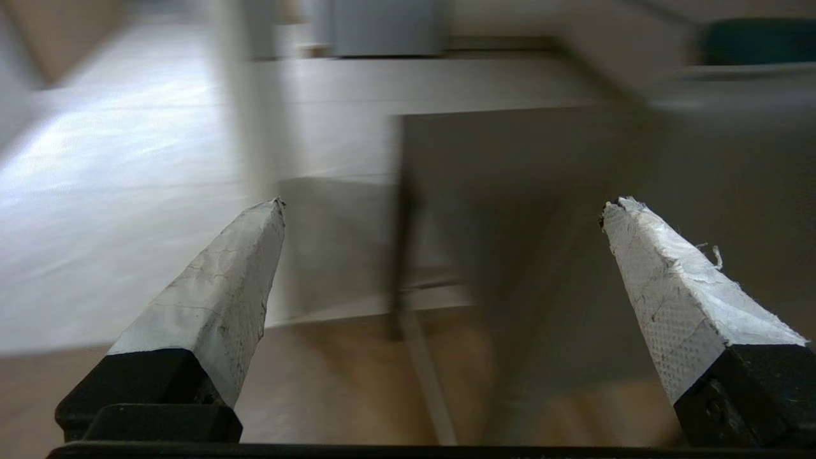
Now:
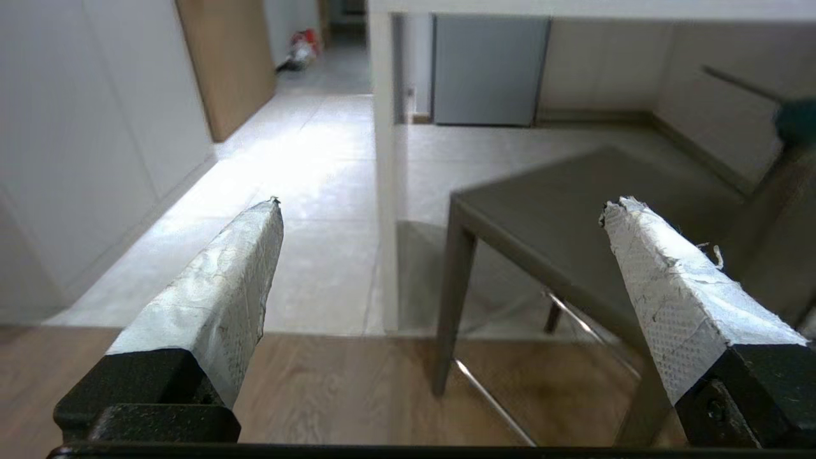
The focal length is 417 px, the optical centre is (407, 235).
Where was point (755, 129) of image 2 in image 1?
[662, 55]
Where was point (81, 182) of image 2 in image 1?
out of view
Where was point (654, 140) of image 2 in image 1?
[565, 69]
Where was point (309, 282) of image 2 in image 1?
[188, 266]
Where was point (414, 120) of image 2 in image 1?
[312, 52]
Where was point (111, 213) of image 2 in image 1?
out of view
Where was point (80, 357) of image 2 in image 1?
out of view
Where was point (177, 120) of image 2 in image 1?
out of view
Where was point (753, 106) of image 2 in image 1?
[661, 30]
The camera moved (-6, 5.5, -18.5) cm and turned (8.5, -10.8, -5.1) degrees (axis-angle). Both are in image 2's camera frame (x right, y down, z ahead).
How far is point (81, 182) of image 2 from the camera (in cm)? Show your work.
In image 1: out of view, so can't triangulate
Depth ≈ 126.9 cm
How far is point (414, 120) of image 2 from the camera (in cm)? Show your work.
In image 1: (312, 52)
Lens distortion: small
Corrected for the turn = (312, 52) rotated by (-8.5, 10.8, 5.1) degrees = (408, 121)
Shift in x = 408 − 414 = -6 px, too small to triangulate
Depth ≈ 253.1 cm
